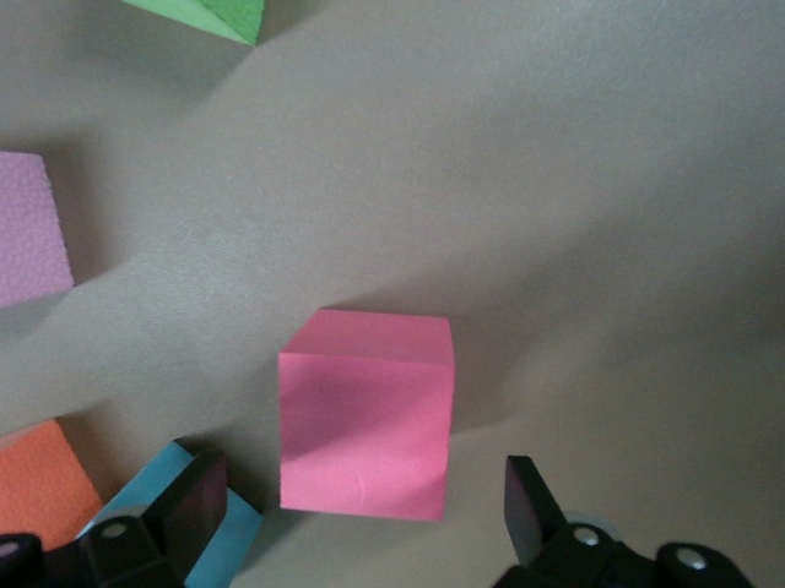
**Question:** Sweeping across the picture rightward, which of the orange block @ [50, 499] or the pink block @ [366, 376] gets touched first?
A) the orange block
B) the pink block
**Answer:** A)

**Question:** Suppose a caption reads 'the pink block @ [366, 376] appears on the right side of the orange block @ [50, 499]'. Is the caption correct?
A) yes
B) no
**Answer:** A)

